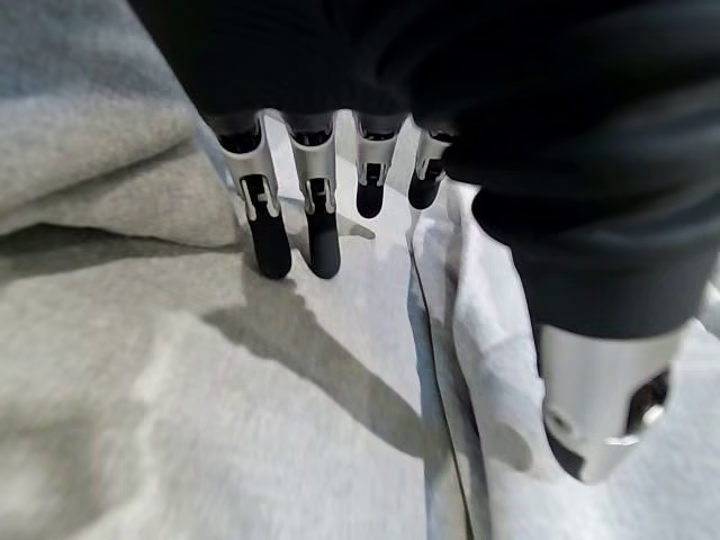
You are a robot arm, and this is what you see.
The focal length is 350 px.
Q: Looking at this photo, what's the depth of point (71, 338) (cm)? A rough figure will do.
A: 9 centimeters
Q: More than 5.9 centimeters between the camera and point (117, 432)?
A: yep
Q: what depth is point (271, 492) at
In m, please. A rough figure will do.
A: 0.09 meters
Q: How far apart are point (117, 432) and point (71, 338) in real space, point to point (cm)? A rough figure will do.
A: 3 centimeters
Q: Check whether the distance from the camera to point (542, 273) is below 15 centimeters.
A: yep
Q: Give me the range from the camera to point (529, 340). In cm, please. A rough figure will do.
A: 14 centimeters
